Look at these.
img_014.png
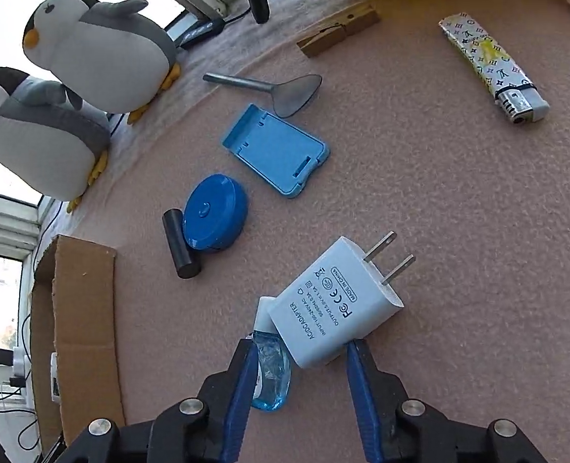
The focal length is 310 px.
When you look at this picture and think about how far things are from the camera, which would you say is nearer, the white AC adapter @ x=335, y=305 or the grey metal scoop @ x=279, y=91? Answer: the white AC adapter
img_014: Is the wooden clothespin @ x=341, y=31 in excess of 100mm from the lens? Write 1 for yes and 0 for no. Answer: 1
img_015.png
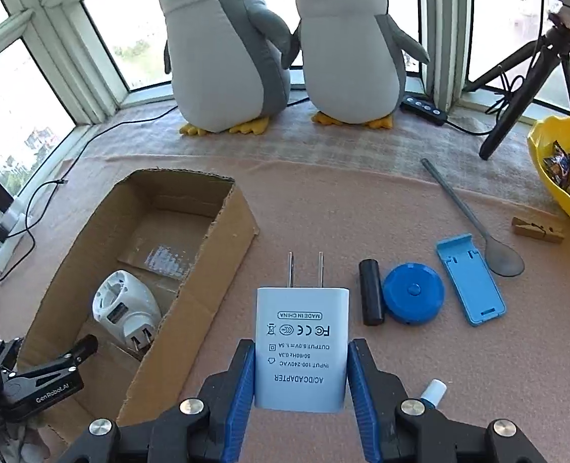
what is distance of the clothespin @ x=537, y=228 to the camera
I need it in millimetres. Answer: approximately 225mm
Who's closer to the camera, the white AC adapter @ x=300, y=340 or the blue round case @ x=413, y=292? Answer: the white AC adapter
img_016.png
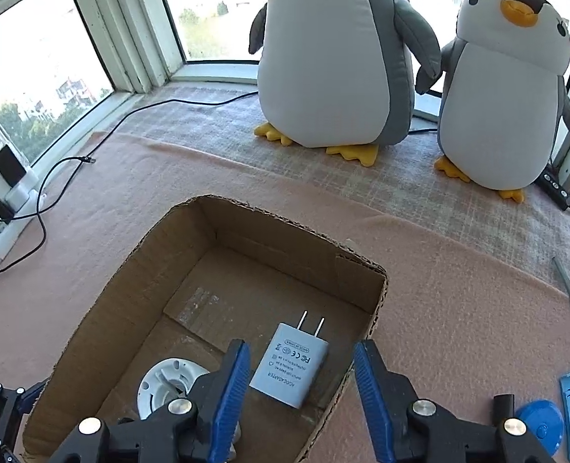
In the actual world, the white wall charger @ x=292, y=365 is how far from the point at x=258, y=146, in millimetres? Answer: approximately 269mm
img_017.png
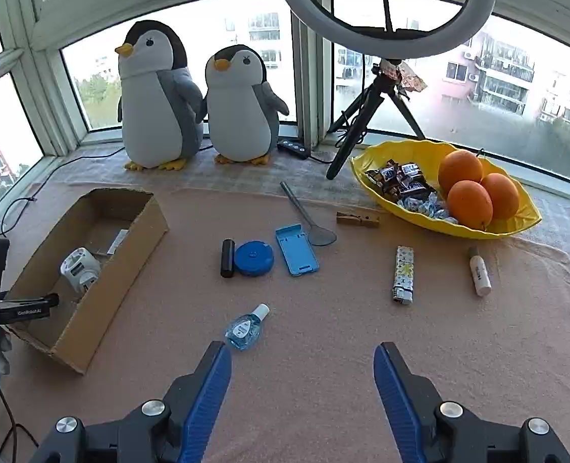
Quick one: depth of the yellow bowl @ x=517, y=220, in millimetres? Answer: approximately 388mm
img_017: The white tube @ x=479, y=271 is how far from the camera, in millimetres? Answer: approximately 334mm
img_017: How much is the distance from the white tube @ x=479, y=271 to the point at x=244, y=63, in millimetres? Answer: approximately 457mm
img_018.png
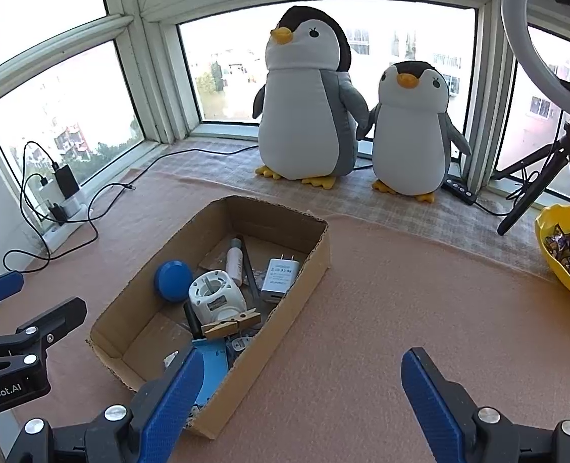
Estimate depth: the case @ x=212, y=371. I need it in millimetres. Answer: approximately 284mm
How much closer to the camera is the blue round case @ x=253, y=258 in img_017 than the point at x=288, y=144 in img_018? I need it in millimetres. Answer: 124mm
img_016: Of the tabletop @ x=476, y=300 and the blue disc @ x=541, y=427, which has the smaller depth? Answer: the blue disc
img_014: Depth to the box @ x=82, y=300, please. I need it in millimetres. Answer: approximately 234mm
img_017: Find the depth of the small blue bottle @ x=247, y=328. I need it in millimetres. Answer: approximately 313mm
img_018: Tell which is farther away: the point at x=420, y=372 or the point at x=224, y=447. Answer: the point at x=224, y=447
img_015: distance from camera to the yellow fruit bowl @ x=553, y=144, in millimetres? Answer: approximately 262mm
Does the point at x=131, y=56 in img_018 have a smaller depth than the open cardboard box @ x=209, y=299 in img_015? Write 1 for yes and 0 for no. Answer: 0
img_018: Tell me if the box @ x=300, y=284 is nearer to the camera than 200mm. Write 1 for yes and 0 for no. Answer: 0
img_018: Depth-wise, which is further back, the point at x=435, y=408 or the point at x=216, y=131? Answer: the point at x=216, y=131
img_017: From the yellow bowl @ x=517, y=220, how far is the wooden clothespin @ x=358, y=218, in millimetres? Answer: approximately 261mm
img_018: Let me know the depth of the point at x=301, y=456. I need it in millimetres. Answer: approximately 223mm
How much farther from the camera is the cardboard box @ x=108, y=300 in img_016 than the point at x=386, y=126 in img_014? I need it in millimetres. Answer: 51mm
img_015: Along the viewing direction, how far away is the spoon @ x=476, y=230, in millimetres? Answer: approximately 253mm
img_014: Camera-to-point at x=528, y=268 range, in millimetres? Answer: approximately 95mm
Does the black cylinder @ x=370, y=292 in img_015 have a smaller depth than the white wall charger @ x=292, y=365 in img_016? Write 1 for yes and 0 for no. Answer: 0
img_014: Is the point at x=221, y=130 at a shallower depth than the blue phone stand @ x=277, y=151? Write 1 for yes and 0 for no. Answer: 0
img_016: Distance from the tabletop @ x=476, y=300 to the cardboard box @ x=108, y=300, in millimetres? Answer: approximately 286mm
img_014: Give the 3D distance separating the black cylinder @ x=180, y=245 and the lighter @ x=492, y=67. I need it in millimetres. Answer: approximately 210mm
